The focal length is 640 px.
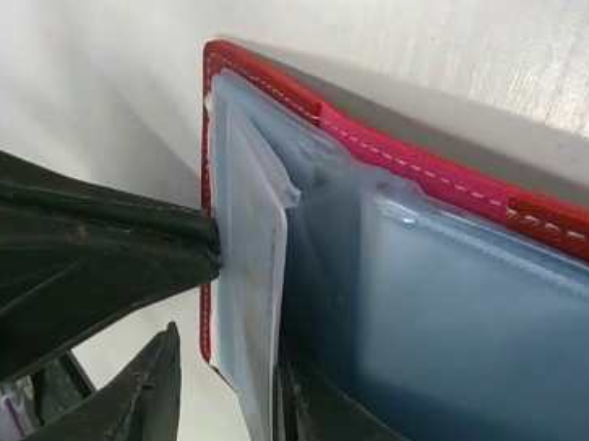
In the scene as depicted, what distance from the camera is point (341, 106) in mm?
135

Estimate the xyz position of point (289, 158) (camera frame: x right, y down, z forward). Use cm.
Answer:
(-0.1, -1.3, 13.2)

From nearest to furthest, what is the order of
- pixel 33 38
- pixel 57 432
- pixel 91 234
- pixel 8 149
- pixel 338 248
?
pixel 57 432 → pixel 338 248 → pixel 91 234 → pixel 33 38 → pixel 8 149

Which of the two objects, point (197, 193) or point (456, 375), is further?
point (197, 193)

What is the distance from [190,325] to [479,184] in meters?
0.137

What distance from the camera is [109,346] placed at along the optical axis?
291mm

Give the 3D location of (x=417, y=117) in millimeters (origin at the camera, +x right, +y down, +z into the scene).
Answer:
(22, -19, 120)

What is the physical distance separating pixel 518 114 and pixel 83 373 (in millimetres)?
308

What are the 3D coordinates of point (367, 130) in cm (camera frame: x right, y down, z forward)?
(1.4, -1.7, 12.3)

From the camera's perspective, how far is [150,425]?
9.8 cm

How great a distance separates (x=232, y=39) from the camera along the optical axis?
160 millimetres

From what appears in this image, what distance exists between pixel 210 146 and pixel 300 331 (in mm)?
56

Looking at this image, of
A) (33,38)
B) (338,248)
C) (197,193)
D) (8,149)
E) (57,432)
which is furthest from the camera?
(8,149)

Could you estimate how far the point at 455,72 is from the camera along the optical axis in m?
0.112

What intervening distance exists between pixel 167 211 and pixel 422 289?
8.5 cm

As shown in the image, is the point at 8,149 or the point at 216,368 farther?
the point at 8,149

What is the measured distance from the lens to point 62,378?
384 millimetres

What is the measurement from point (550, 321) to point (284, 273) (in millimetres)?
56

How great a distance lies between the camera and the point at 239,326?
0.548ft

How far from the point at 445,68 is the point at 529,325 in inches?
1.83

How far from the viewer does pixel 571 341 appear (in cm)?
9.0

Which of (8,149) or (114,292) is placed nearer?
(114,292)

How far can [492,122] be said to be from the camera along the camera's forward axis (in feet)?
0.356
